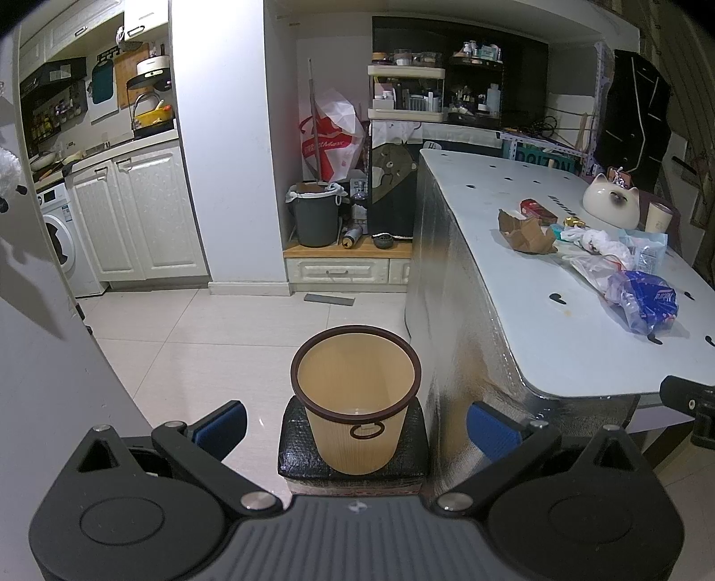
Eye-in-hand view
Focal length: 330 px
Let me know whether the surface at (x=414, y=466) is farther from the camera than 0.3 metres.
yes

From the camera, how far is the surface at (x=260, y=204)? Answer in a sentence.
The surface at (x=260, y=204) appears at a camera distance of 1.37 metres.

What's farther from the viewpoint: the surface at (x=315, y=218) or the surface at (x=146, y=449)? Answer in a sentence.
Measured from the camera, the farther of the surface at (x=315, y=218) and the surface at (x=146, y=449) is the surface at (x=315, y=218).

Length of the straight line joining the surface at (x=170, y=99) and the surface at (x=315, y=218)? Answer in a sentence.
From the surface at (x=170, y=99) to the surface at (x=315, y=218) it is 0.94 metres.

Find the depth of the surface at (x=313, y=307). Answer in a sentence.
The distance between the camera and the surface at (x=313, y=307) comes out to 1.59 metres.

